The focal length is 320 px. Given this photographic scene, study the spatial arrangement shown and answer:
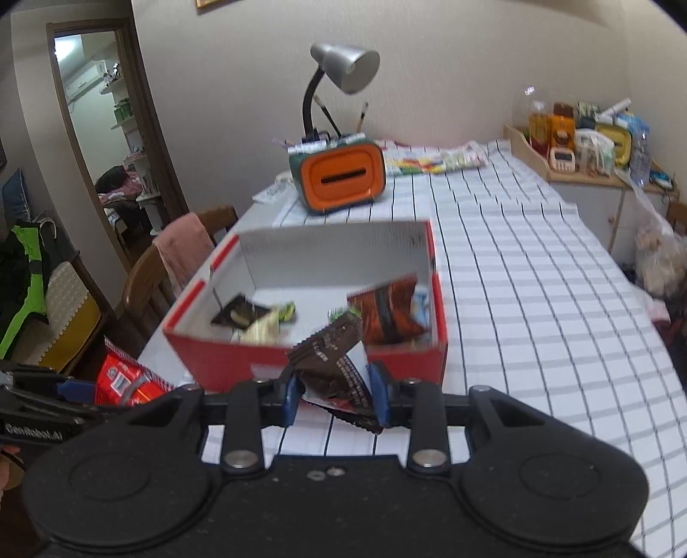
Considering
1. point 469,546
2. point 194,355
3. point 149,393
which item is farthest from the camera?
point 194,355

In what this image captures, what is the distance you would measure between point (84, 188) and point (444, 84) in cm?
208.6

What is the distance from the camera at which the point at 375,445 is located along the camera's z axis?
285 millimetres

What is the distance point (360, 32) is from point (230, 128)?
0.563 m

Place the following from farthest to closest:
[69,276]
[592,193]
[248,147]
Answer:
[69,276], [248,147], [592,193]

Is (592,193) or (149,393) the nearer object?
(149,393)

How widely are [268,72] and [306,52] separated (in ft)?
0.478

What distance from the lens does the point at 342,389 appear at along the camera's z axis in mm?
127

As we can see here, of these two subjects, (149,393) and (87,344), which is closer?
(149,393)

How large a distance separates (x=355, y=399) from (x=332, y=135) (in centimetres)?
103.4

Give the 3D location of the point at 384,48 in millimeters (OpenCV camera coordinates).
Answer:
(146, -763, 779)

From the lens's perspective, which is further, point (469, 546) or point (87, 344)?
point (87, 344)

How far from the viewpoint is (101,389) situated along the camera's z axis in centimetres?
18.6

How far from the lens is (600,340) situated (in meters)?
0.310

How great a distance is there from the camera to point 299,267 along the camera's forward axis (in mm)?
474

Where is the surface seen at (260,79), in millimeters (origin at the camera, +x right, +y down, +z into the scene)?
(-258, -715, 879)

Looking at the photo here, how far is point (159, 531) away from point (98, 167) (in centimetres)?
406.6

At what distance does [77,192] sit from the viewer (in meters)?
1.445

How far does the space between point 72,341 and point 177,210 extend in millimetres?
1626

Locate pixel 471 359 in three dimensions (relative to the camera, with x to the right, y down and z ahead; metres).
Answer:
(0.155, 0.077, 0.343)

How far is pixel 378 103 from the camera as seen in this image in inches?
35.53

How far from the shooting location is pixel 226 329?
421mm

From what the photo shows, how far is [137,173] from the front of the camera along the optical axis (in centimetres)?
283.9
